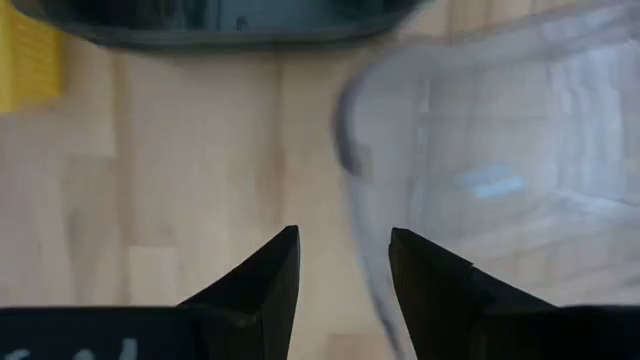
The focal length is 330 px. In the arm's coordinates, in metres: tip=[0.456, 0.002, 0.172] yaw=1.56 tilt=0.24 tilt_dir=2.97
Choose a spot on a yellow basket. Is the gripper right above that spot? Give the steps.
Yellow basket: at (30, 39)
Going straight down, the gripper lands at: (322, 176)
Gap right in the picture ≈ -0.207 m
Gap up in the picture ≈ 0.101 m
Picture right, in the arm's axes = (cos(yaw), sin(yaw)) = (cos(1.56), sin(1.56)) = (0.011, 1.000)
Picture up, in the arm's axes = (-sin(yaw), cos(yaw)) = (-1.000, 0.011)
Move = gap right * picture right + gap up * picture up = -0.207 * (0.011, 1.000) + 0.101 * (-1.000, 0.011) = (-0.103, -0.206) m
New position = tip + move = (0.456, 0.002) + (-0.103, -0.206) = (0.353, -0.204) m
Length of the move = sqrt((-0.103)^2 + (-0.206)^2) = 0.230 m
Lined up (within 0.02 m)? 0.230 >= 0.02, so no
